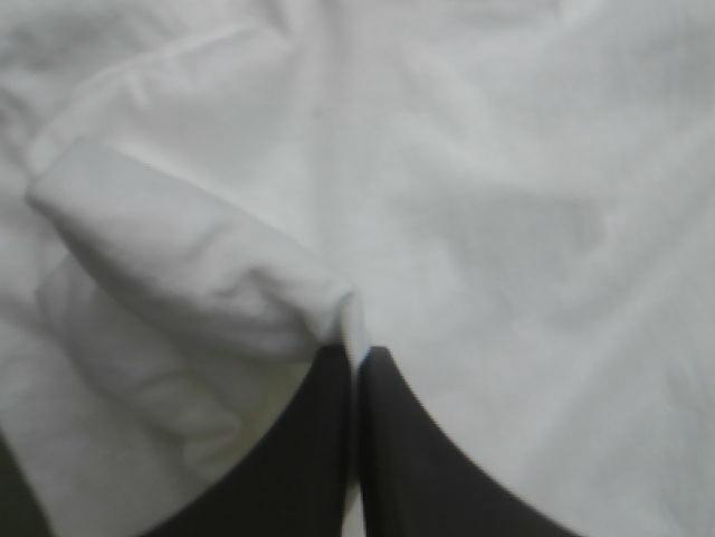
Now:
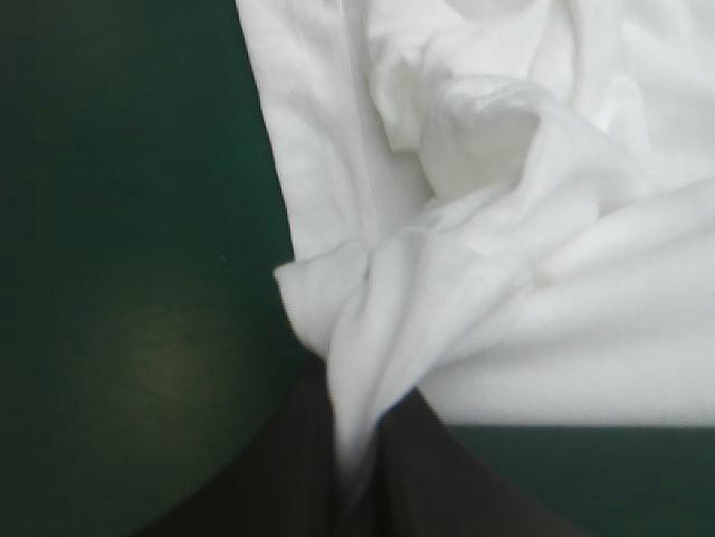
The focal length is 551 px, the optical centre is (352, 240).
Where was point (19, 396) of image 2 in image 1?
out of view
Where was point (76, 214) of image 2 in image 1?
out of view
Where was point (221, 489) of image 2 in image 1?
on the gripper
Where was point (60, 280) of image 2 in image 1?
out of view
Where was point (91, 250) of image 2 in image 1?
out of view
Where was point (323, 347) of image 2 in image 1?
moved
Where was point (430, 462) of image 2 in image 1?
on the gripper
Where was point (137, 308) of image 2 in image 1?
out of view
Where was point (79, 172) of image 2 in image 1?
out of view
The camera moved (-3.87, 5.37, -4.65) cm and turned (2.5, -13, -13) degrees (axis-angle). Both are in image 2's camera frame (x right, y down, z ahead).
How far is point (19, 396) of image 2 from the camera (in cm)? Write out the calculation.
In image 1: out of view, so can't triangulate
Depth ≈ 23.7 cm
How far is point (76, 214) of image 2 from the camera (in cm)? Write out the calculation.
In image 1: out of view, so can't triangulate
Depth ≈ 23.5 cm
